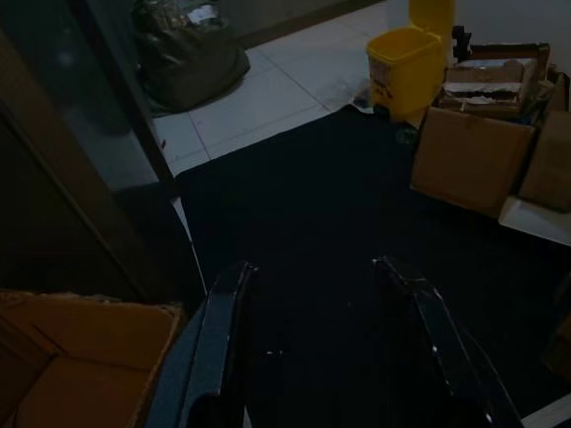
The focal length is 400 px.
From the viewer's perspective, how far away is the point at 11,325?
54.0cm

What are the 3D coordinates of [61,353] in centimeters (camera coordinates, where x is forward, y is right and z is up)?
(59.1, -32.8, -20.5)

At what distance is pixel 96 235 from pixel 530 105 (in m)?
0.956

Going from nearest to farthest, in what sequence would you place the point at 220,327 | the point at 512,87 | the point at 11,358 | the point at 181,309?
the point at 220,327
the point at 181,309
the point at 11,358
the point at 512,87

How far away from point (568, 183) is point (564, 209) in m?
0.057

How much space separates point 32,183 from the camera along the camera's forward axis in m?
0.554

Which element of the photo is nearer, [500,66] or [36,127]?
[36,127]

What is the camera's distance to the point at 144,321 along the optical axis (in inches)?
17.61

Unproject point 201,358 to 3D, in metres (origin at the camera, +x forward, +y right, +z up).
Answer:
(0.072, -0.015, -0.026)

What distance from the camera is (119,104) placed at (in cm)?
102.5

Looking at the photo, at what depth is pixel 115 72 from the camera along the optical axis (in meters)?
1.077

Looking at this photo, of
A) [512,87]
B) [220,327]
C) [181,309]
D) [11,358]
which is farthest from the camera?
[512,87]

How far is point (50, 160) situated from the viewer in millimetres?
547

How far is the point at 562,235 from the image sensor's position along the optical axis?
2.967 ft

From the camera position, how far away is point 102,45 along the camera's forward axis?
3.393ft

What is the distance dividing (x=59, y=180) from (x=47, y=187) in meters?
0.020

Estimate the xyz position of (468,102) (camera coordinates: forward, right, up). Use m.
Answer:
(0.982, 0.443, 0.270)

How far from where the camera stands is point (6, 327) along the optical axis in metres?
0.534

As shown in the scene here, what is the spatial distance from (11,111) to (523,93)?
0.984 meters

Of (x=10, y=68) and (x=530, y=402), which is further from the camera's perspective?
(x=530, y=402)

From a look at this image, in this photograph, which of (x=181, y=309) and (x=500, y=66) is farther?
(x=500, y=66)

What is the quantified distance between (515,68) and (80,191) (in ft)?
3.080

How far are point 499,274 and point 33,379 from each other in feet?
3.109
